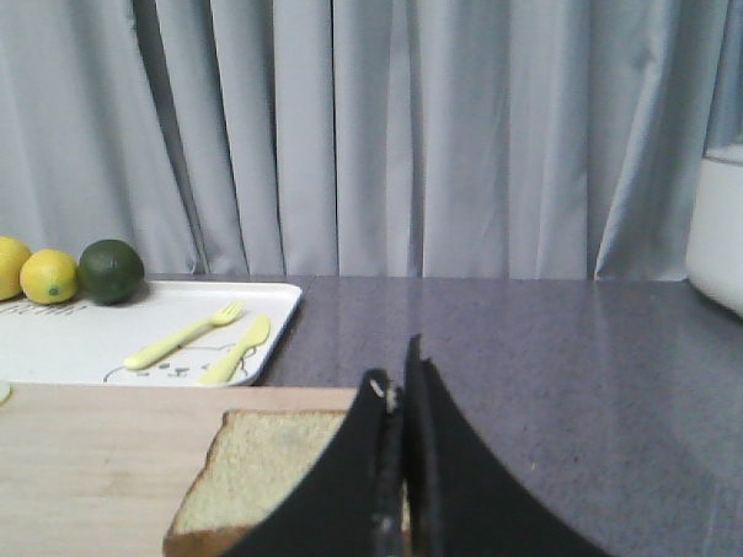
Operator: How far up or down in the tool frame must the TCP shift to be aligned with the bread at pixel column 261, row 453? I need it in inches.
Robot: 6.9 down
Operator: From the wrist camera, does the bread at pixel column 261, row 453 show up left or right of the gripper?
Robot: left
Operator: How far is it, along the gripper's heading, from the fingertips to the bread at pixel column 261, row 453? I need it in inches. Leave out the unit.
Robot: 8.0
